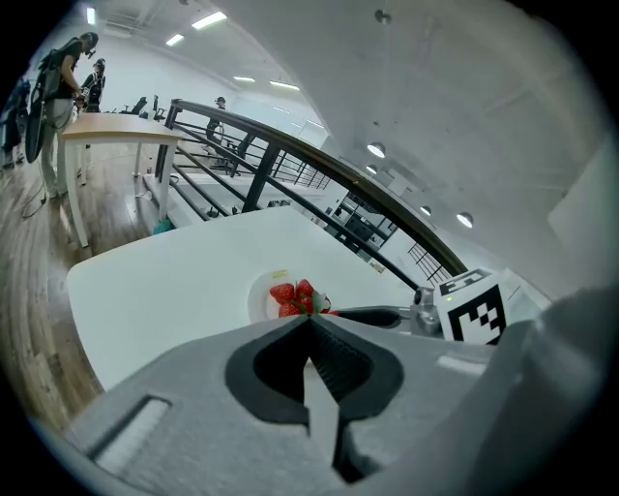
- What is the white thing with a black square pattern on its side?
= A box-like block with a printed marker
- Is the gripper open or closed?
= The gripper looks closed or nearly closed, with its jaws close together.
- Compare the depth of pixel (x=372, y=221) and pixel (x=296, y=297); which is closer to the camera?
= pixel (x=296, y=297)
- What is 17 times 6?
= 17 times 6 is 102.
- What's the depth to the small white plate seen at (x=259, y=295)? Answer in inches. A rough figure will do. Leave out the unit.
= 8
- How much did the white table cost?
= I can't tell the table's price from a photo.
